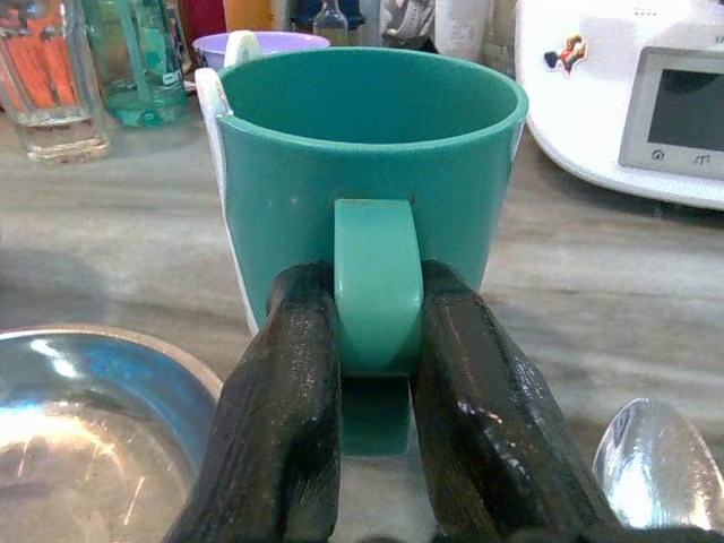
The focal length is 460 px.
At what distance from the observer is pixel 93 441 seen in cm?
14.7

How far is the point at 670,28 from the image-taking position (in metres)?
0.294

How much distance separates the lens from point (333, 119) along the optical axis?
0.162 metres

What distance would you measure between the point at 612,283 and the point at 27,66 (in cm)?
40.8

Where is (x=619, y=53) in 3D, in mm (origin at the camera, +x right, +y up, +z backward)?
(173, 140, -300)

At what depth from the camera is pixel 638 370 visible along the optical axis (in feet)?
0.616

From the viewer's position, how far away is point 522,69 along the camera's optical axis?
0.319m

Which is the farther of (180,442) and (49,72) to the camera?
(49,72)

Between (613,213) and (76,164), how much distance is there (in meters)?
0.402

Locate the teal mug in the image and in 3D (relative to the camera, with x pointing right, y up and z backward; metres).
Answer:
[373, 147], at (0.003, 0.022, -0.086)

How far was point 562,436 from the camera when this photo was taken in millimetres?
59

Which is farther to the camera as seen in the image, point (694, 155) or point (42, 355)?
point (694, 155)

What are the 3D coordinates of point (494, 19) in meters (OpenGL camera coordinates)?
(0.150, 0.270, -0.499)

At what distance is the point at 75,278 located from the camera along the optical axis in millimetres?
236

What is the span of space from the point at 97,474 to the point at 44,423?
30 millimetres

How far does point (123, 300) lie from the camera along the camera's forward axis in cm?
22.2

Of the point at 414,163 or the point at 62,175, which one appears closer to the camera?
the point at 414,163

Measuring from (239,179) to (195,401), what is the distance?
76mm
